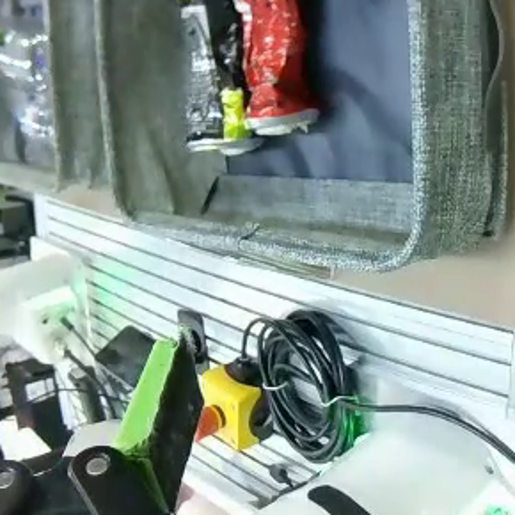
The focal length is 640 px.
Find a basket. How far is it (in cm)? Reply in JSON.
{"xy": [455, 43], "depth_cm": 28.4}
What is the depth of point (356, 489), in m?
0.458
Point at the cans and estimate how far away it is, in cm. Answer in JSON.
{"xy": [270, 22], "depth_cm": 38.8}
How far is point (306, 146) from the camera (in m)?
0.429
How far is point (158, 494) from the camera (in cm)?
11.2
